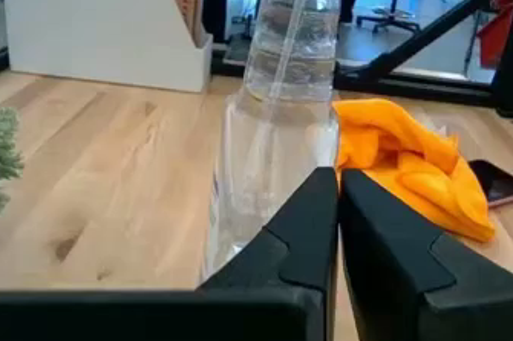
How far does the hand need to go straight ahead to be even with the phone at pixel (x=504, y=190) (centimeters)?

Approximately 35.0 cm

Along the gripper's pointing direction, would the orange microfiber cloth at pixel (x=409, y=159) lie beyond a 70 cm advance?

No

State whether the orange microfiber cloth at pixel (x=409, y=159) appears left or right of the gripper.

Right

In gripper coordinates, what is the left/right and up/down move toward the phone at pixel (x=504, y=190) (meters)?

0.201 m to the right, 0.198 m down

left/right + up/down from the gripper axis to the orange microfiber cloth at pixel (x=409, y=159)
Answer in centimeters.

9.7 cm to the right, 15.6 cm down

